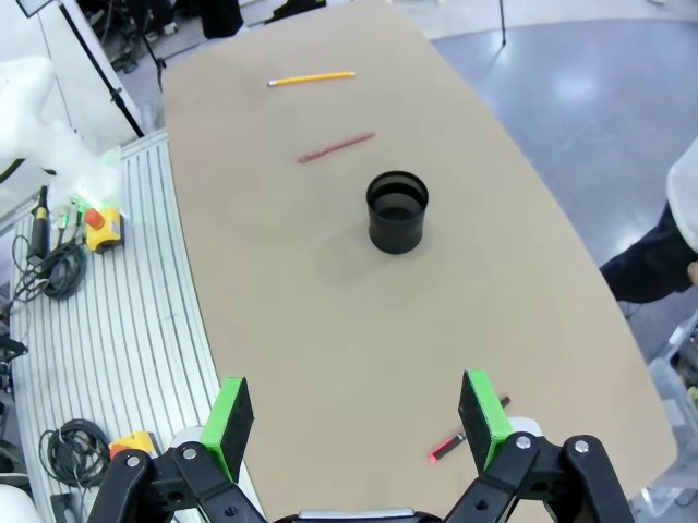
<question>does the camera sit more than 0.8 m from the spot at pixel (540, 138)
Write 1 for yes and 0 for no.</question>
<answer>1</answer>
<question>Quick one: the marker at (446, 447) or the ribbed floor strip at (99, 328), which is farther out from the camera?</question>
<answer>ribbed floor strip</answer>
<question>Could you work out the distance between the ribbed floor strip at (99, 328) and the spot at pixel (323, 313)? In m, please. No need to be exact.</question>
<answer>0.52</answer>
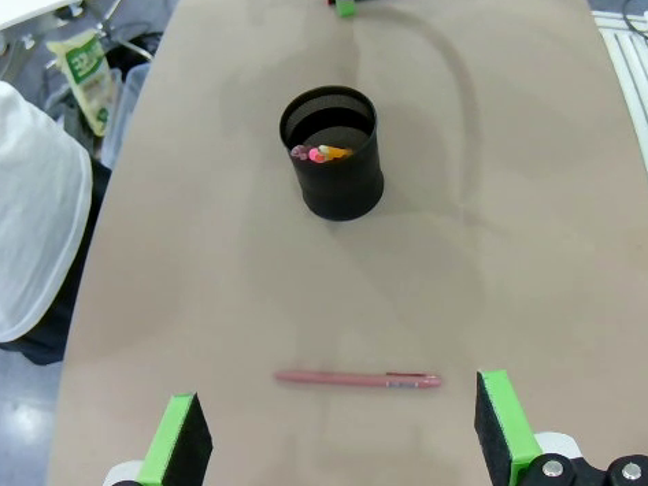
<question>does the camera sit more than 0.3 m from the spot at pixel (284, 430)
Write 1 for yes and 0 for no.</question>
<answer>1</answer>
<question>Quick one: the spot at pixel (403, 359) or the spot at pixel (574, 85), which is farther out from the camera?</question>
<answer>spot at pixel (574, 85)</answer>
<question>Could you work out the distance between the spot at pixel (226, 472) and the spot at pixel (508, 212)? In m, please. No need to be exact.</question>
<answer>0.35</answer>
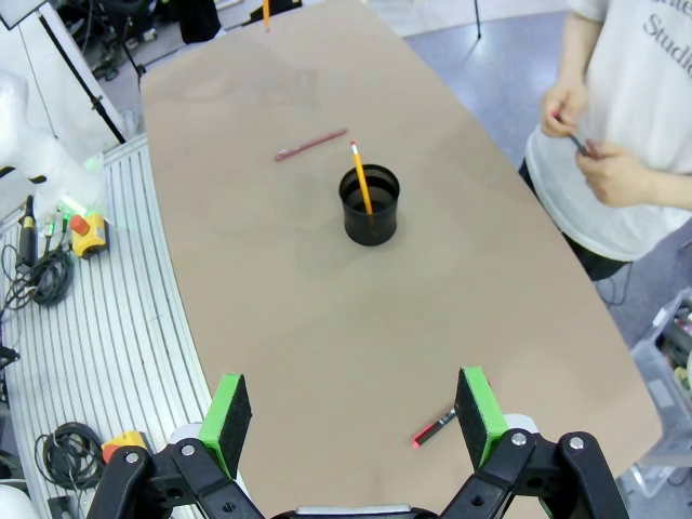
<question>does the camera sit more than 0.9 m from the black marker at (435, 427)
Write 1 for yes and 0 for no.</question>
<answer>0</answer>
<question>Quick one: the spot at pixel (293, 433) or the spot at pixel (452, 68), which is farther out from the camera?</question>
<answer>spot at pixel (452, 68)</answer>
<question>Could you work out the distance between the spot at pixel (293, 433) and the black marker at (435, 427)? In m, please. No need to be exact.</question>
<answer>0.19</answer>
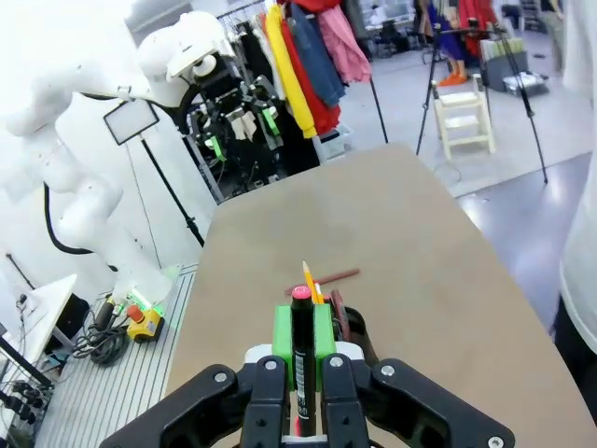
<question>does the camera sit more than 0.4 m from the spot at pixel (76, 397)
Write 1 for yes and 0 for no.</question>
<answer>1</answer>
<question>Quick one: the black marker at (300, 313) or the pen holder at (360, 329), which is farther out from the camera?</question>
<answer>pen holder</answer>
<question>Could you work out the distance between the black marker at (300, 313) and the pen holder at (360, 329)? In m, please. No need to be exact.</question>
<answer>0.29</answer>
